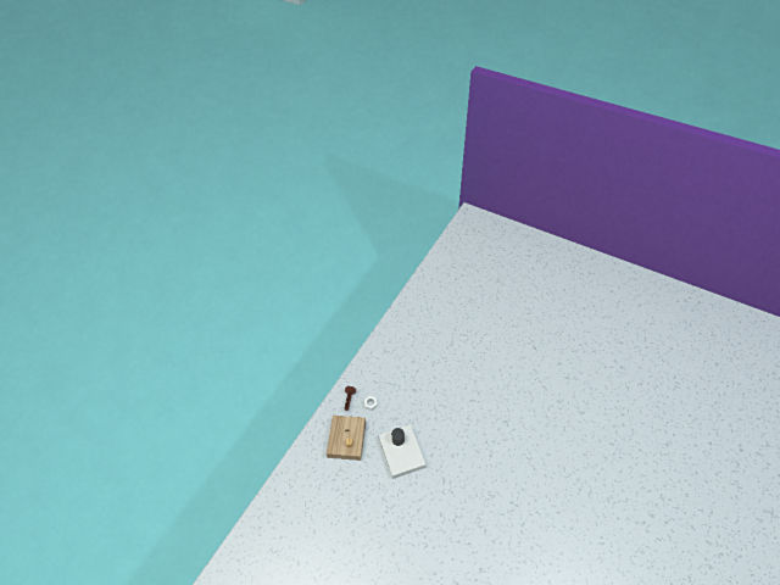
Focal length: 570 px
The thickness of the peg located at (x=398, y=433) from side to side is 2.0 cm.
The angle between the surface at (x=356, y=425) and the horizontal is 1 degree.
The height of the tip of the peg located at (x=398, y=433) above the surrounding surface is 2.3 cm.
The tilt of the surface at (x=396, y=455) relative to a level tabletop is 0 degrees.
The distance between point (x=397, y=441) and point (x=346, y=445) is 7.8 cm.
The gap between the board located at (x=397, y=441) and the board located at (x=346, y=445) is 2.3 cm.
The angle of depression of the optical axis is 52 degrees.
